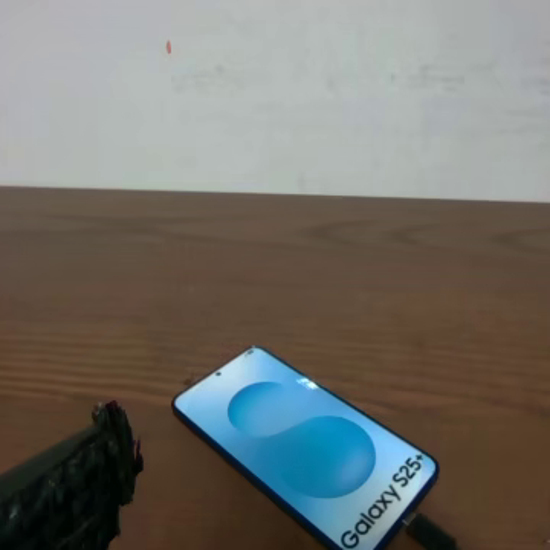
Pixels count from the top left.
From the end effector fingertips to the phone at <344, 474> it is 7.4 inches.
